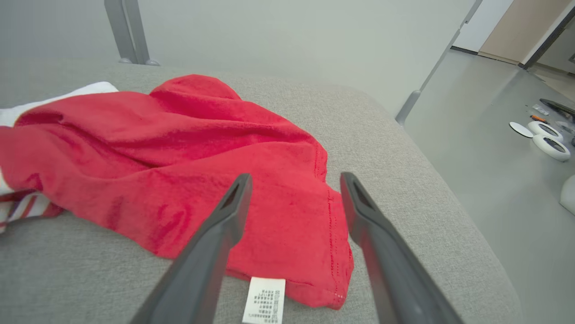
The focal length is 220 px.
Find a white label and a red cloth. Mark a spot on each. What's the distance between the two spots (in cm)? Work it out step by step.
White label: pixel (264, 306), depth ≈ 14.4 cm
Red cloth: pixel (179, 148), depth ≈ 21.0 cm
Difference in the image plane ≈ 13.8 cm
Depth difference = 21.0 − 14.4 = 6.6 cm
Straight-line distance = √(difference in the image plane² + depth difference²) = √(13.8² + 6.6²) = 15.3 cm
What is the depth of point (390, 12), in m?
0.649
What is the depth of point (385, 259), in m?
0.065
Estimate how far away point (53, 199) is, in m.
0.146
